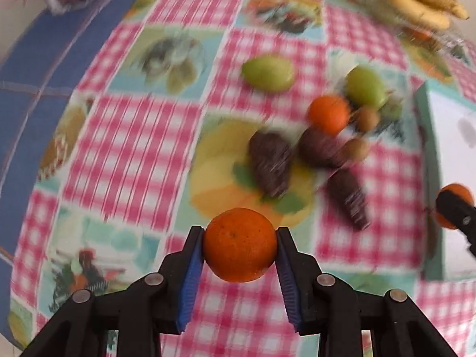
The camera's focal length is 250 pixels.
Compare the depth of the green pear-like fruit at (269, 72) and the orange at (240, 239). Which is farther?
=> Comparing how far the green pear-like fruit at (269, 72) and the orange at (240, 239) are from the camera, the farther is the green pear-like fruit.
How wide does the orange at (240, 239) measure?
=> For the orange at (240, 239), the width is 0.033m.
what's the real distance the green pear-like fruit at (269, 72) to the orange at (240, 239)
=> The green pear-like fruit at (269, 72) and the orange at (240, 239) sit about 0.162m from each other.
